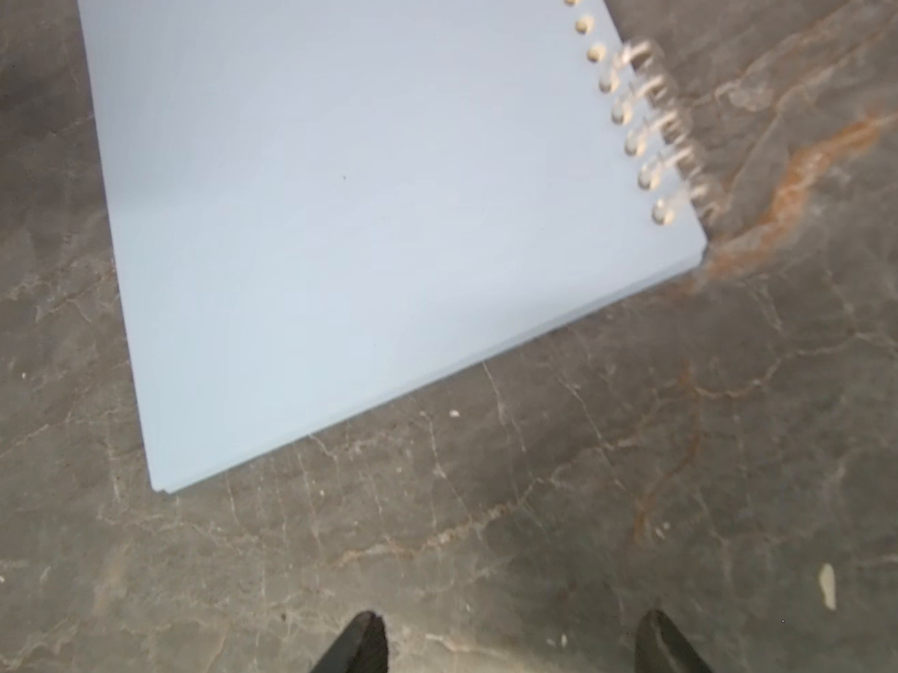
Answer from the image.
- In the gripper frame, how far must I translate up or down so I'm aligned with the light-blue notebook?
A) 6.8 centimetres down
B) 6.8 centimetres up
- B
- Measure the sideways offset of the light-blue notebook from the jaws.
A) 4.2 centimetres to the left
B) 4.2 centimetres to the right
- A
- Ignoring left-right and up-down, how far ahead of the fingers along the gripper's pointing direction is the light-blue notebook?
A) 14.7 centimetres
B) 9.0 centimetres
- B
